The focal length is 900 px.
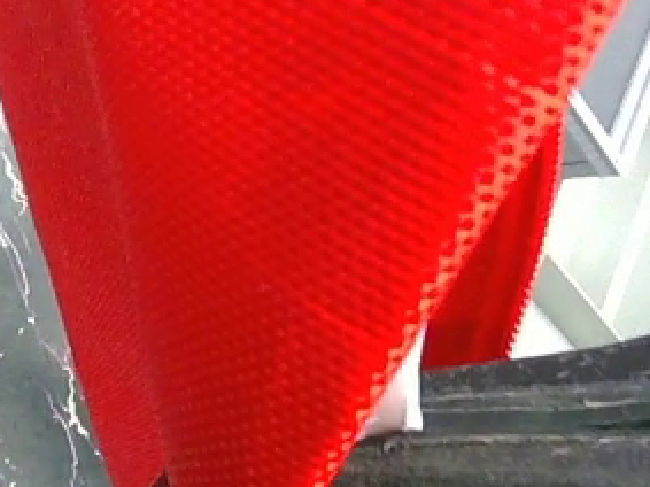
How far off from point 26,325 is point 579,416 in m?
0.24

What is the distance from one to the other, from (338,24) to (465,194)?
16 millimetres

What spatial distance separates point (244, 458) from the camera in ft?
0.24

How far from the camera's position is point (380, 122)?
0.225 feet

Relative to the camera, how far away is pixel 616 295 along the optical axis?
56.6cm

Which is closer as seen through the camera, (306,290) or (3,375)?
(306,290)

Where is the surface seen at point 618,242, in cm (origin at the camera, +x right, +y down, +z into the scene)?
(17.4, 0.1, 56.4)

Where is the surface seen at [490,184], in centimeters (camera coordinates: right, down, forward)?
(1.1, -0.4, 6.6)

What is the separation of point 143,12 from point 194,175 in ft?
0.05

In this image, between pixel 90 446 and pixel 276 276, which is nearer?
pixel 276 276

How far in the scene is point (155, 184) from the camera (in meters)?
0.08

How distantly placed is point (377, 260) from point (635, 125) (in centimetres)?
32.1

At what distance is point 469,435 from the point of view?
11.8 cm

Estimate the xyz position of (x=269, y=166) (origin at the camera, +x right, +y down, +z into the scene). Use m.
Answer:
(-0.004, -0.006, 0.073)

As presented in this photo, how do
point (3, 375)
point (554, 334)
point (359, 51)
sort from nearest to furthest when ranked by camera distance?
point (359, 51)
point (3, 375)
point (554, 334)

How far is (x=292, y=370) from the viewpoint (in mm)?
71

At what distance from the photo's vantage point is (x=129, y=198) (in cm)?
8.2

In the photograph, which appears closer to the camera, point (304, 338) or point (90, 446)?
point (304, 338)

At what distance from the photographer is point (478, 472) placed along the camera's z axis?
108mm

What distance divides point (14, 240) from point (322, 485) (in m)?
0.26

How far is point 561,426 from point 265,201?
63mm

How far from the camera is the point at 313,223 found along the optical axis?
71 mm

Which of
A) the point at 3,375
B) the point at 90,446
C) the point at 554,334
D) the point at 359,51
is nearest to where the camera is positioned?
the point at 359,51
